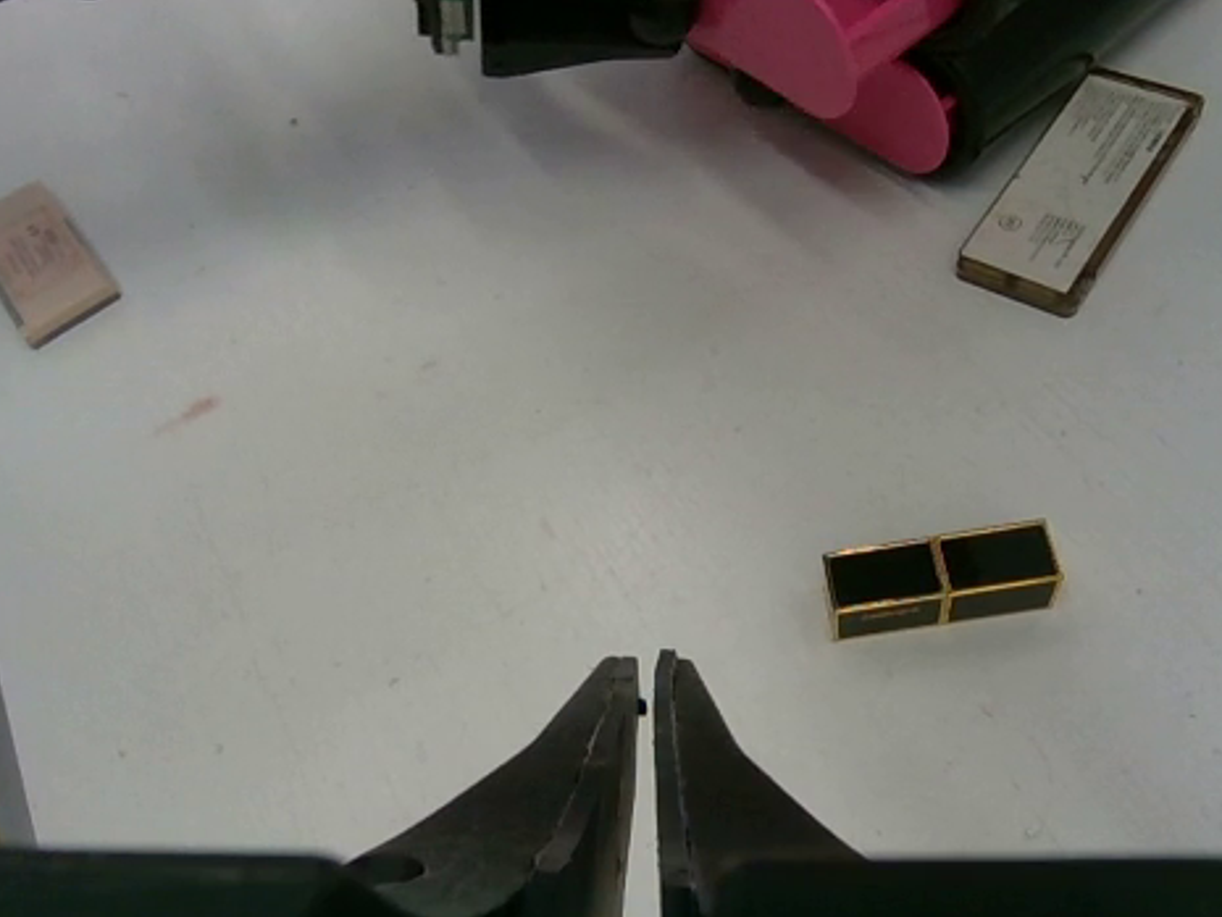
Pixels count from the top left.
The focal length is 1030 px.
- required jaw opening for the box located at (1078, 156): 5.0 centimetres
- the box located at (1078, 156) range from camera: 42.9 centimetres
